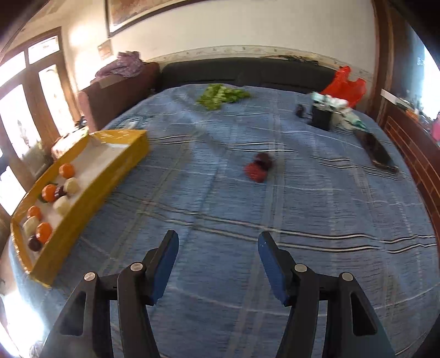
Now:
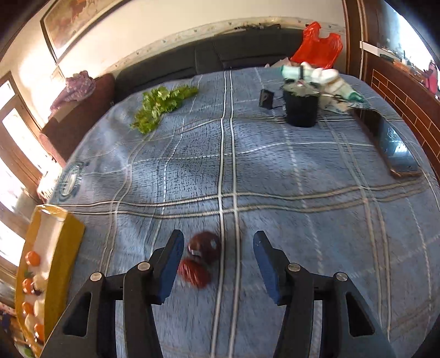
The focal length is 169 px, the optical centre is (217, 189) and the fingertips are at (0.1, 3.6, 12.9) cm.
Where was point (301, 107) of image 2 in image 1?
[321, 119]
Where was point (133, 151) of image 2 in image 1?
[205, 115]
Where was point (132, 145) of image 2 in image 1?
[201, 112]
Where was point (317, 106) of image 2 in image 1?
[331, 122]
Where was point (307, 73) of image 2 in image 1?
[328, 100]
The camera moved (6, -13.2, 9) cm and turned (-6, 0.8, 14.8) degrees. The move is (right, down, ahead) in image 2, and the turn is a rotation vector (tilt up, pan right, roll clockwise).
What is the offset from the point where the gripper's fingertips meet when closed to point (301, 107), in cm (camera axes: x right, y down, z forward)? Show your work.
Match in image 1: (321, 119)
Lens distortion: too large to triangulate
Depth ≈ 19.2 cm
Right of the camera ≈ 11.6 cm
Down from the camera ≈ -11.3 cm
Offset = (right, down, depth) − fingertips = (11.6, -11.3, 19.2) − (0.1, 3.6, 12.9) = (11.5, -14.9, 6.3) cm
If I closed now, would that point be between the fingertips? no
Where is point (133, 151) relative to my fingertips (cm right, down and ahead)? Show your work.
Match in image 1: (205, 115)
Lens distortion: large, but it mostly cancels out here
Corrected for the turn = (205, 115) rotated by (6, -0.8, -14.8) degrees = (180, 99)
Shift in y = 99 − 151 = -52 px
Pixels from centre = 99 − 189 = -90 px
Depth = (focal length × move down − pixels from centre × move ahead) ÷ shift = (169 × (-13.2) − (-90) × 9) ÷ (-52) = (-2230.8 − (-810)) ÷ (-52) = -1420.8 ÷ (-52) = 27.3 cm
Right of the camera ≈ -15.2 cm
Down from the camera ≈ -7.0 cm
Offset = (right, down, depth) − fingertips = (-15.2, -7.0, 27.3) − (0.1, 3.6, 12.9) = (-15.3, -10.6, 14.4) cm
If I closed now, would that point be between the fingertips? no
